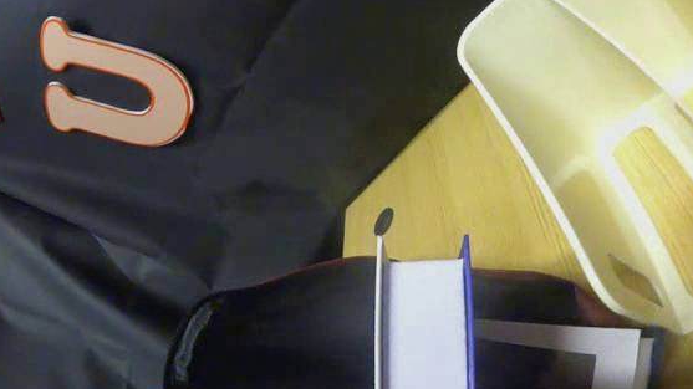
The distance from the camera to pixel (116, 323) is 0.777 meters.
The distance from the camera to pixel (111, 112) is 0.560 meters.
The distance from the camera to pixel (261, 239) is 0.712 meters.
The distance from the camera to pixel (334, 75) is 0.555 meters.
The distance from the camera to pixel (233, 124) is 0.585 meters.
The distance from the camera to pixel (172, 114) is 0.570 meters.
